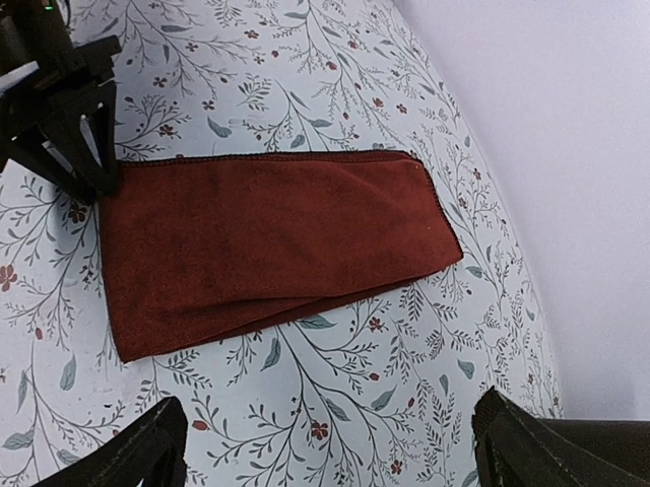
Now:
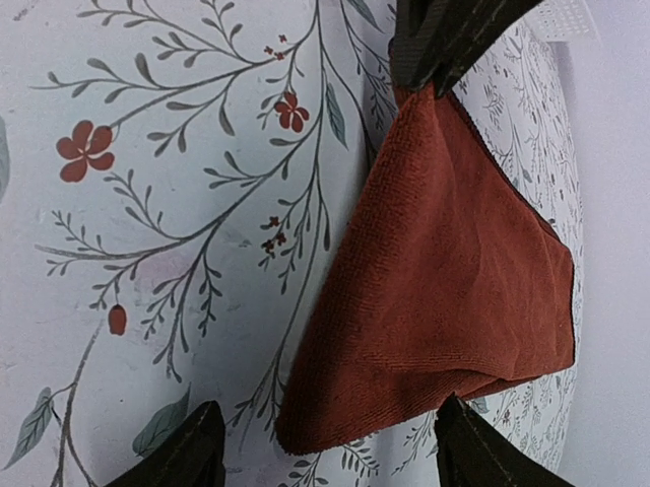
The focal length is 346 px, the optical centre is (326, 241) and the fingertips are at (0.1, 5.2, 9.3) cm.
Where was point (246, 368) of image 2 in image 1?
[94, 336]
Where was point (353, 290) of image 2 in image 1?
[111, 283]
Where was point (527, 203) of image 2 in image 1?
[305, 155]
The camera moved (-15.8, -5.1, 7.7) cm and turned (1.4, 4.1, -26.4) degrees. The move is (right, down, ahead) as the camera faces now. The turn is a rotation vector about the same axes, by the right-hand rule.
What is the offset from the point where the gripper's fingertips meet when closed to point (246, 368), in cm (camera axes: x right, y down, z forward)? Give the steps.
In image 1: (94, 336)
Lens distortion: too large to triangulate
Depth by eye ≈ 10.4 cm
Right of the camera ≈ -2.6 cm
Down from the camera ≈ 4.1 cm
From the fingertips = (right, down, depth) - fingertips = (-2.6, 4.1, 10.4) - (0.1, 5.2, 9.3) = (-2.7, -1.1, 1.1) cm
If I closed now, would that point be between the fingertips? maybe
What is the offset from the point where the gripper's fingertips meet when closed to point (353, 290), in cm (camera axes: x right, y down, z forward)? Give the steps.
In image 1: (111, 283)
Lens distortion: too large to triangulate
Depth by eye ≈ 10.6 cm
Right of the camera = (x - centre x) × depth / focal length = (353 - 326) × 10.6 / 346 = 0.8 cm
Down from the camera = (y - centre y) × depth / focal length = (290 - 241) × 10.6 / 346 = 1.5 cm
From the fingertips = (right, down, depth) - fingertips = (0.8, 1.5, 10.6) - (0.1, 5.2, 9.3) = (0.7, -3.7, 1.3) cm
If I closed now, would that point be between the fingertips? no
